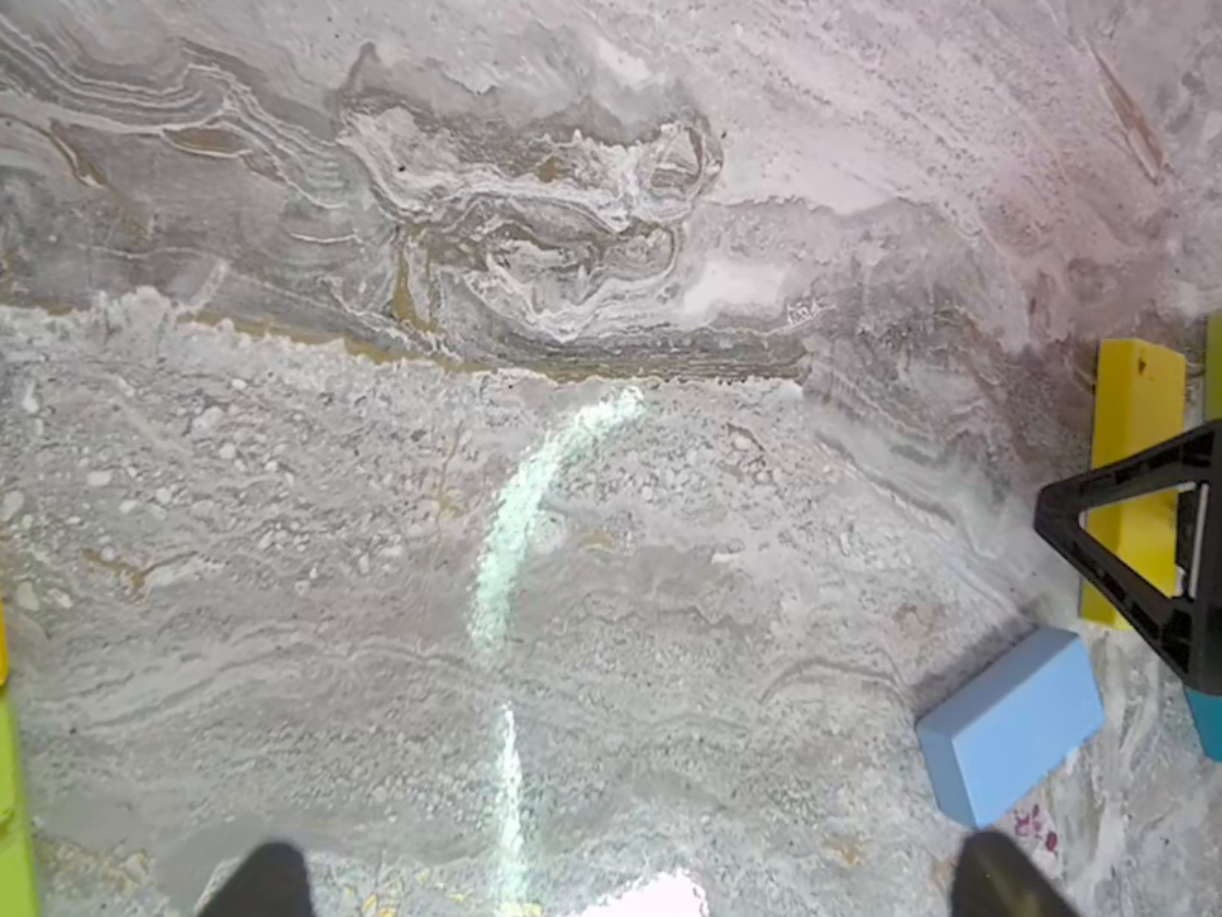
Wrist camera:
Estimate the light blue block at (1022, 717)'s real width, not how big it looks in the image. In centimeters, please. 3 centimeters
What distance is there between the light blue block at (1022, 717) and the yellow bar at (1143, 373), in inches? 5 inches
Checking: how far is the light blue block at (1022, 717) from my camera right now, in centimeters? 30 centimeters
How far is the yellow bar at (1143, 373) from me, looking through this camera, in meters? 0.34 meters
